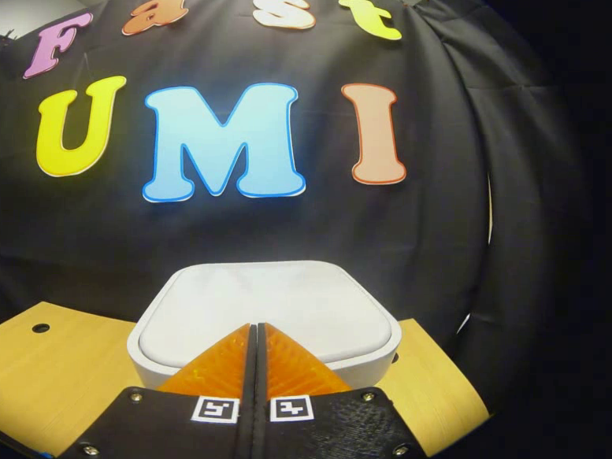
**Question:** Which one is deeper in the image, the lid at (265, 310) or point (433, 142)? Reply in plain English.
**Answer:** In this photo, of point (433, 142) and the lid at (265, 310), the more distant one is point (433, 142).

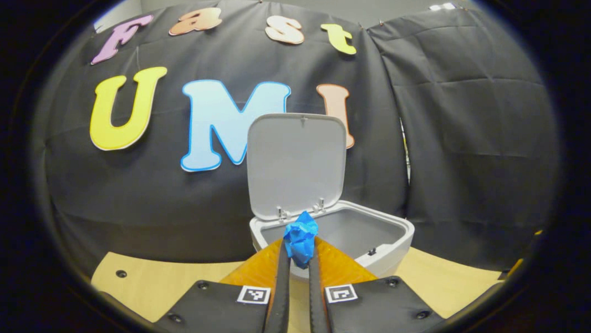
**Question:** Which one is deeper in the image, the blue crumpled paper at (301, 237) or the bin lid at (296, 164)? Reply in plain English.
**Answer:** In this photo, of the bin lid at (296, 164) and the blue crumpled paper at (301, 237), the more distant one is the bin lid.

